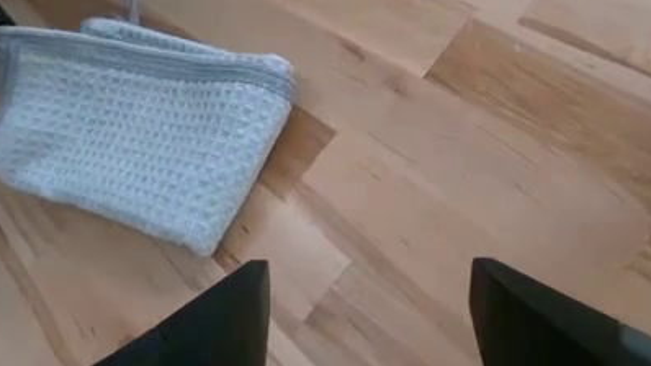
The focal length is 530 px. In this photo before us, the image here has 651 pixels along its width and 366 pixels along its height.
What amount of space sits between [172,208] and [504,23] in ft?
0.596

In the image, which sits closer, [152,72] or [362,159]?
[362,159]

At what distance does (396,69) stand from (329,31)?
5.0cm

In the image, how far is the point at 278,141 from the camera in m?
0.274

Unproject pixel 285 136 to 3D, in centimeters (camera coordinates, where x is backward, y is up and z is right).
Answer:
(-27.4, 2.4, -2.1)

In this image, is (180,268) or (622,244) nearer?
(622,244)

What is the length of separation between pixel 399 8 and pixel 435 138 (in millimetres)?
80

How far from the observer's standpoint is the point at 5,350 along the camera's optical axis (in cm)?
29.8

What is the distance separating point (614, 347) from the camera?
0.067 meters

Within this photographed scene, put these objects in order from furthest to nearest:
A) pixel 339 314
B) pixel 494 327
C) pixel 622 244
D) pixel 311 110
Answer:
pixel 311 110 → pixel 339 314 → pixel 622 244 → pixel 494 327

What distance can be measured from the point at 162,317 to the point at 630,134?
0.223 m

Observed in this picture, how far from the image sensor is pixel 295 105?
0.279 meters

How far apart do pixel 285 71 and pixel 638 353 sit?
22.0 centimetres

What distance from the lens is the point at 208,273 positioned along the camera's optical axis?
0.854 feet

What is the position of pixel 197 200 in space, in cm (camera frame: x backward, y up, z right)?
(-26.2, -0.9, -6.3)

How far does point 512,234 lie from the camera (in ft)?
0.682

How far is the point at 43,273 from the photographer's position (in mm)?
309

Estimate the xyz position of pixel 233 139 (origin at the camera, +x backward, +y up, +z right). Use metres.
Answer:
(-0.265, 0.021, -0.046)

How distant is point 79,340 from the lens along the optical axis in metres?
0.278

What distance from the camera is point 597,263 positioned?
0.627ft

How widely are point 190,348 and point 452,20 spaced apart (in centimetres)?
23.0

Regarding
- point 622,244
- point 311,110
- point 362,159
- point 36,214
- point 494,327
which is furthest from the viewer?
point 36,214

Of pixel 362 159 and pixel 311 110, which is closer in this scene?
pixel 362 159
